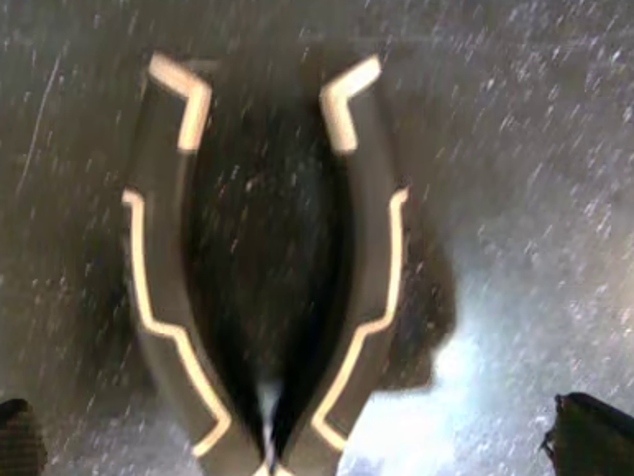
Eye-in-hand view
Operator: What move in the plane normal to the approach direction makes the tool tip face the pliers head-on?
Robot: Roughly 0.8 centimetres to the left and 1.6 centimetres down.
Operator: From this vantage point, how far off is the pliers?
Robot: That's 11.0 centimetres.
